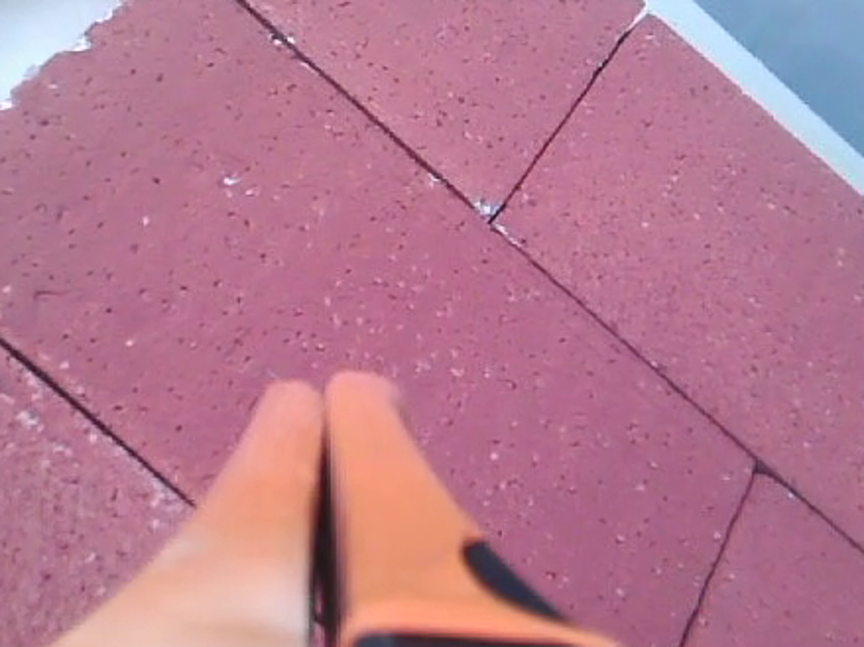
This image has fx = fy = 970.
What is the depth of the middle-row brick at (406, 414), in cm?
26.5
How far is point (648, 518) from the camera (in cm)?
28.0
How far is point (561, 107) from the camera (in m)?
0.323
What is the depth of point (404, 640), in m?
0.066
